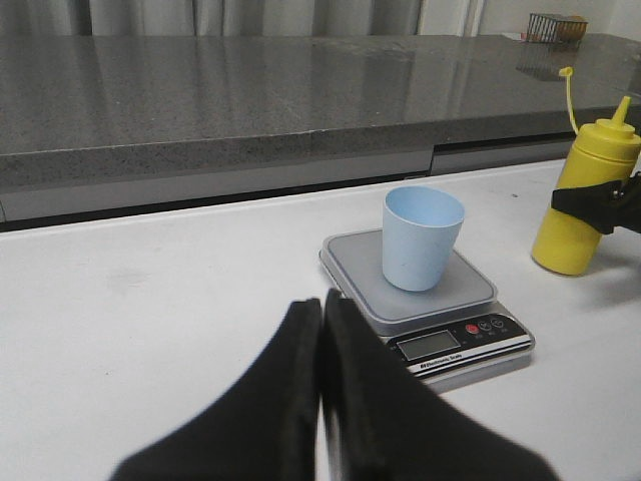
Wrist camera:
Roughly how long would you say the cup is? Reply in plain English.
Answer:
It comes to about 10.2 cm.
Find the true width of the cup. Reply in plain English.
Answer:
Around 6.5 cm, I'd say.
Estimate how far the scale near (x=455, y=336) lies from the cup near (x=424, y=215) in the physical scene. Reply in plain English.
Answer:
I get 12.0 cm.
